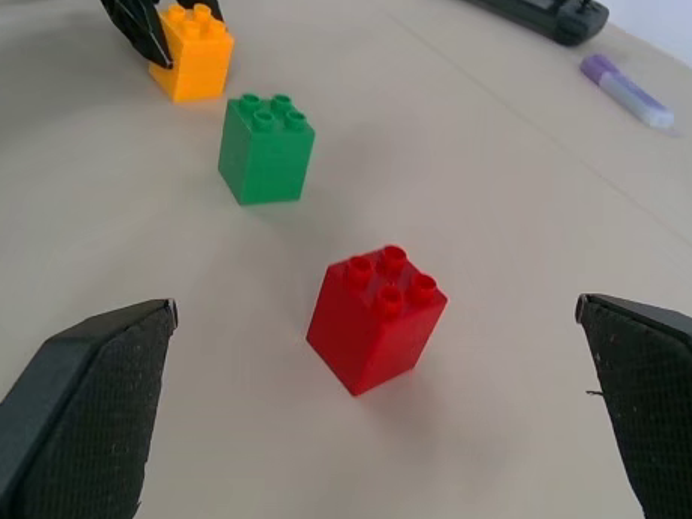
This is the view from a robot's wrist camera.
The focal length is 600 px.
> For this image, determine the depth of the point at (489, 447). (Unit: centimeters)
about 20.6 cm
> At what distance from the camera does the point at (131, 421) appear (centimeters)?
about 8.2 cm
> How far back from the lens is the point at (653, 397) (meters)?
about 0.079 m
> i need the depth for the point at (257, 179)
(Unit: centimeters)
about 27.2 cm
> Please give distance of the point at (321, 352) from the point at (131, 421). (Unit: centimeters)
about 13.9 cm
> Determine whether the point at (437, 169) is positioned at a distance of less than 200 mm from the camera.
no
